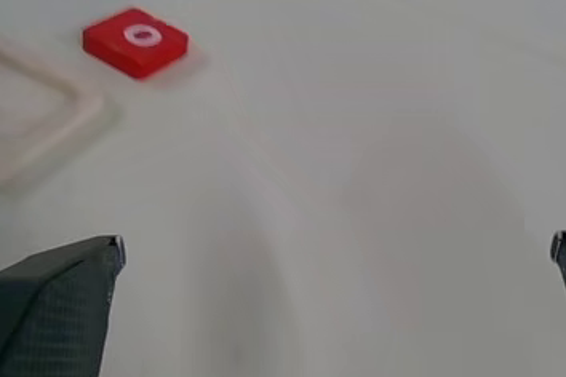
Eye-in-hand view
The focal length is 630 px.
[request] narrower than 3 inches, the red block at (x=133, y=40)?
[reply] Yes.
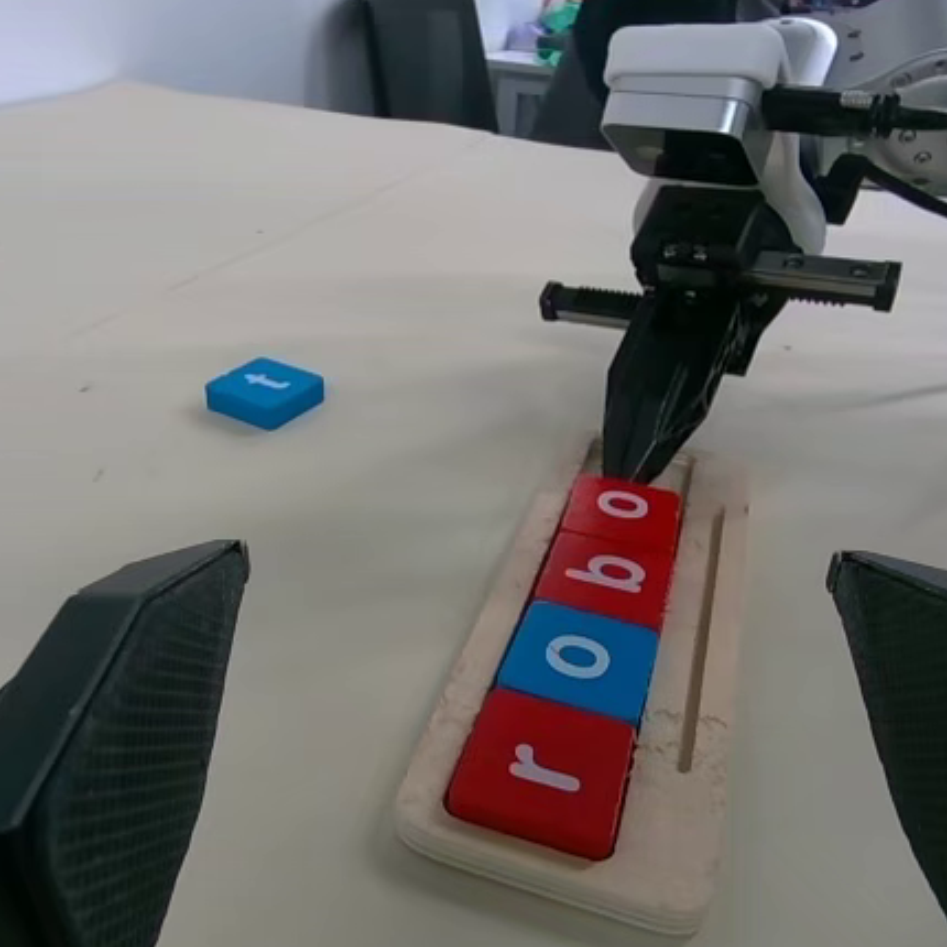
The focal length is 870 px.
[request] narrower than 2 inches, the blue block at (x=263, y=395)?
[reply] Yes.
